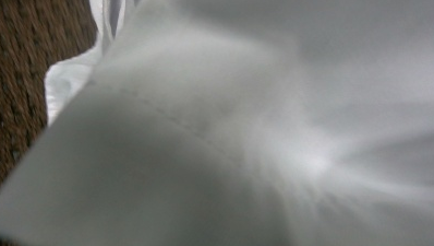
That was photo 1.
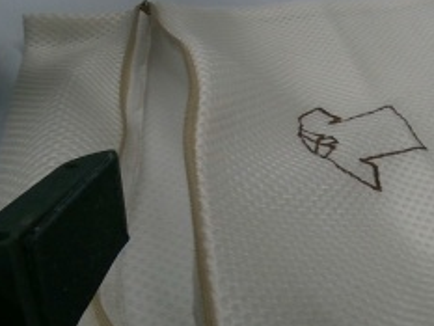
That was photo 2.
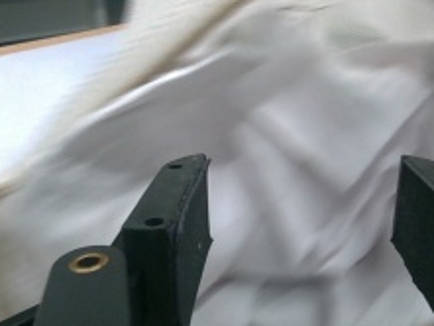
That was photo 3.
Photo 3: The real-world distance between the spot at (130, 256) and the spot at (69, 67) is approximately 36 cm.
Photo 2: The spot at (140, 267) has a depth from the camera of 15 cm.
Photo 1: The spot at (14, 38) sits 18 cm from the camera.
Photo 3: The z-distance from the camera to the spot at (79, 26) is 166 cm.
